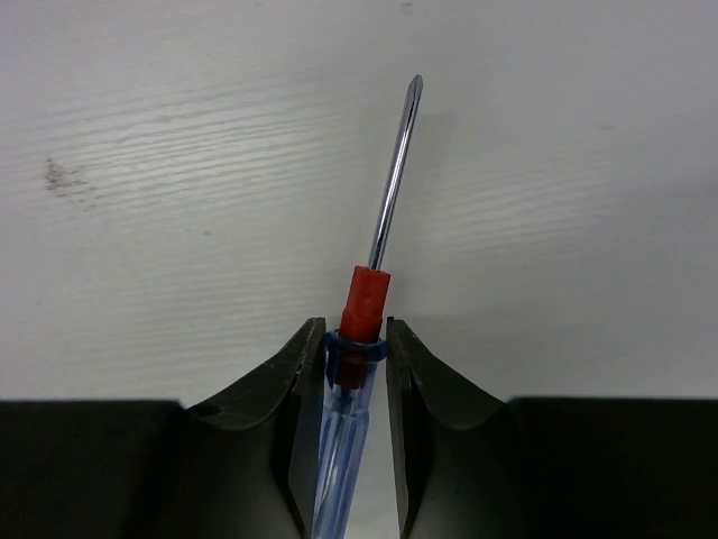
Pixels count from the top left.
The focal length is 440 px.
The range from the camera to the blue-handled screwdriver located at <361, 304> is 141 mm.
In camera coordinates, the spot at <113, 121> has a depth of 162 mm.
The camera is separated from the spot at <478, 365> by 172 mm.
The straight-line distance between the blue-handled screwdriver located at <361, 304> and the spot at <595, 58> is 126 mm.
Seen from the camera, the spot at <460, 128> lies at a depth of 164 mm.
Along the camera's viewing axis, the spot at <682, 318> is 171 mm out.
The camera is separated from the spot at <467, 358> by 172 mm.
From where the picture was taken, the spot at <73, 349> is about 170 mm away.
